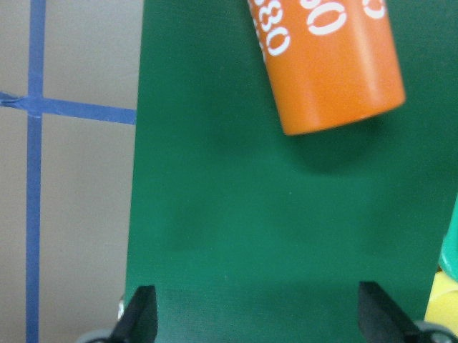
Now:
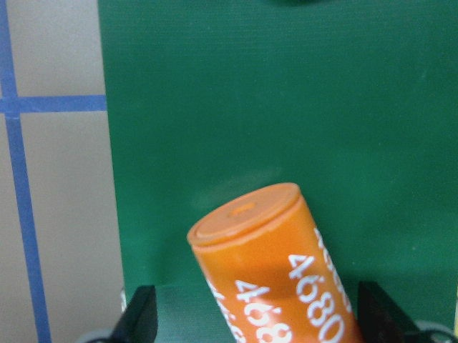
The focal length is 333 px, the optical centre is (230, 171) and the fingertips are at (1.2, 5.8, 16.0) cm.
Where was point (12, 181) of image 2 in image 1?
[25, 175]
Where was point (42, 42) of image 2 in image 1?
[75, 50]
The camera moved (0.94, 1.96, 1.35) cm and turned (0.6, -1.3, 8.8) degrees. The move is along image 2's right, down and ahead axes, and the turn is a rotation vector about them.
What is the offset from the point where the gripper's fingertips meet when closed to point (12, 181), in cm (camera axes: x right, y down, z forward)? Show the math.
In image 1: (25, 175)
Lens distortion: small
With the camera's turn undone = (25, 175) rotated by (-0.6, 1.3, -8.8) degrees = (38, 209)
Disparity in y = 209 - 181 = 28 px
Pixels from centre = 209 - 171 = 38 px
Depth = (focal length * move down - pixels from centre * move ahead) / disparity = (333 * 1.96 - 38 * 1.35) / 28 = (652.68 - 51.3) / 28 = 601.38 / 28 = 21.5 cm
Right of the camera = (x - centre x) * depth / focal length = (12 - 230) * 21.5 / 333 = -14.1 cm
Down from the camera = (y - centre y) * depth / focal length = (181 - 171) * 21.5 / 333 = 0.6 cm
From the fingertips = (right, down, depth) - fingertips = (-14.1, 0.6, 21.5) - (1.2, 5.8, 16.0) = (-15.3, -5.2, 5.5) cm
Between the fingers? no
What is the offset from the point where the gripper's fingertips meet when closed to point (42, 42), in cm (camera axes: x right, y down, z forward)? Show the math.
In image 1: (75, 50)
Lens distortion: small
With the camera's turn undone = (75, 50) rotated by (-0.6, 1.3, -8.8) degrees = (68, 79)
Disparity in y = 79 - 42 = 37 px
Pixels from centre = 79 - 171 = -92 px
Depth = (focal length * move down - pixels from centre * move ahead) / disparity = (333 * 1.96 - (-92) * 1.35) / 37 = (652.68 - (-124.2)) / 37 = 776.88 / 37 = 21.0 cm
Right of the camera = (x - centre x) * depth / focal length = (42 - 230) * 21.0 / 333 = -11.9 cm
Down from the camera = (y - centre y) * depth / focal length = (42 - 171) * 21.0 / 333 = -8.1 cm
From the fingertips = (right, down, depth) - fingertips = (-11.9, -8.1, 21.0) - (1.2, 5.8, 16.0) = (-13.1, -13.9, 5.0) cm
Between the fingers? no
